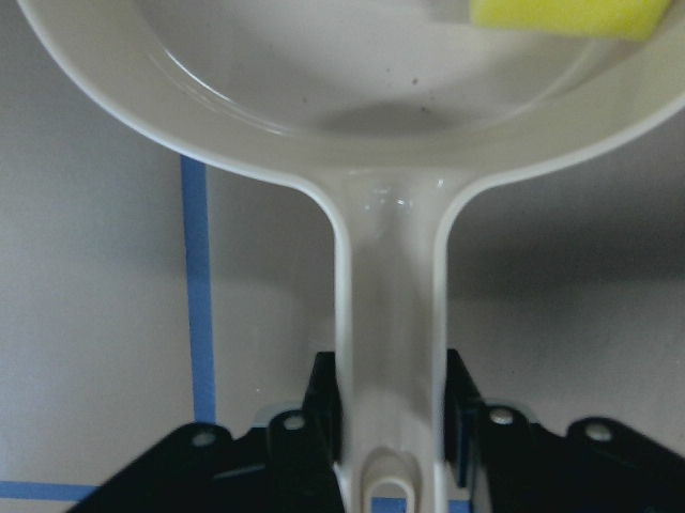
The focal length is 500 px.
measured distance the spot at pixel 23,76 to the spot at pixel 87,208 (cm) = 5.5
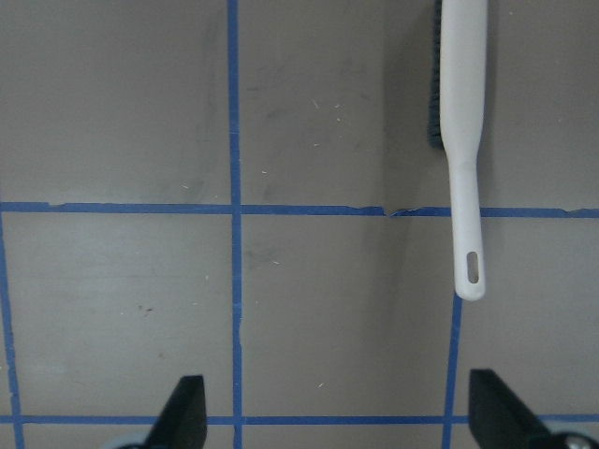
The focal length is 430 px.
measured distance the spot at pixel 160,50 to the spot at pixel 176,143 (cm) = 8.8
